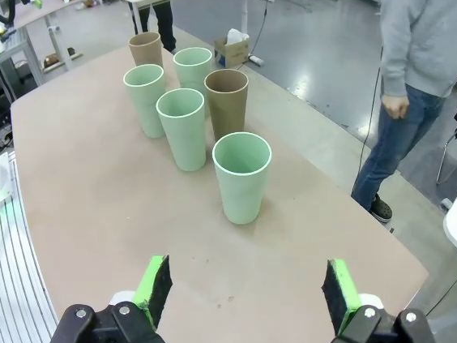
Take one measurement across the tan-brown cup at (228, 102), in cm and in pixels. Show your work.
Actual span ≈ 7.3 cm
Opposite edges: (209, 106), (245, 100)
Span in pixels = √((245 − 209)² + (106 − 100)²) = 36 px
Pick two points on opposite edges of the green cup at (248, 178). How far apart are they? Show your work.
Actual span ≈ 7.6 cm
Opposite edges: (217, 178), (267, 178)
Span in pixels = 267 − 217 = 50 px
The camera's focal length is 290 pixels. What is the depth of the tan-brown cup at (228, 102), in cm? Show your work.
Distance from the camera = focal length × actual span / span in pixels = 290 × 7.3 / 36 = 58.8 cm
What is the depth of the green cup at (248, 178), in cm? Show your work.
Distance from the camera = focal length × actual span / span in pixels = 290 × 7.6 / 50 = 44.1 cm
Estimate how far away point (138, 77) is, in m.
0.615
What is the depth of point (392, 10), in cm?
64.6
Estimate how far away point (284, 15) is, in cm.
346.6
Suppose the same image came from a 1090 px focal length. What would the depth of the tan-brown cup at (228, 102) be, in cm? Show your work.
Distance from the camera = focal length × actual span / span in pixels = 1090 × 7.3 / 36 = 221.0 cm
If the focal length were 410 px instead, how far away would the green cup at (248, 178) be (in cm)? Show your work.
Distance from the camera = focal length × actual span / span in pixels = 410 × 7.6 / 50 = 62.3 cm
